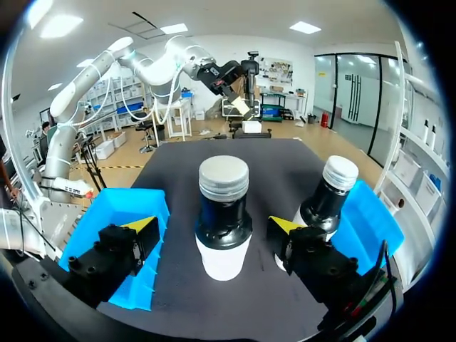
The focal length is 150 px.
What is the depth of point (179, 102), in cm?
205.0
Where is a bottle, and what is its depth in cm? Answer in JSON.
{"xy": [224, 226], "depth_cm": 12.5}
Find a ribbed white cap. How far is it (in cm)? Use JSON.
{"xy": [224, 174], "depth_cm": 11.0}
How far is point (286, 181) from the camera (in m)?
0.41
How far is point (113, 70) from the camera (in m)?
3.02
